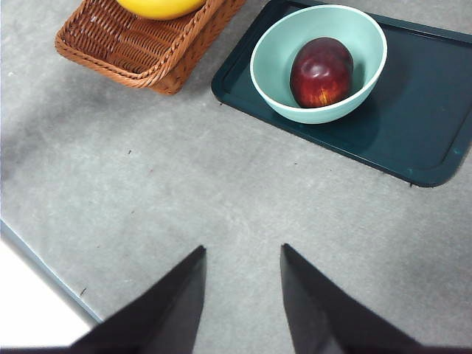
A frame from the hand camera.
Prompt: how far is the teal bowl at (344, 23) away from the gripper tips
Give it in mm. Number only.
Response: 278

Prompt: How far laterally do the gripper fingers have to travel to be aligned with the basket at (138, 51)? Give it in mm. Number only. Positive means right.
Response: -138

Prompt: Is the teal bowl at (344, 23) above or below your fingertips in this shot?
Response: above

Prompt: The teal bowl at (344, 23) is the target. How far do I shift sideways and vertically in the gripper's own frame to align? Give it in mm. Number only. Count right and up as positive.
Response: 97, 92

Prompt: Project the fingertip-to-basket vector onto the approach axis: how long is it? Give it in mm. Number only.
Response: 370

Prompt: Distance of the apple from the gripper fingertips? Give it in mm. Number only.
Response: 222

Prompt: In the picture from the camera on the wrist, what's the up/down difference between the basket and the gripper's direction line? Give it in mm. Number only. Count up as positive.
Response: 65

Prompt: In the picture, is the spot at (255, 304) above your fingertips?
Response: no

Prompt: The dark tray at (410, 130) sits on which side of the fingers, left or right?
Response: right

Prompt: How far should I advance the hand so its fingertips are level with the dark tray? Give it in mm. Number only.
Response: 196

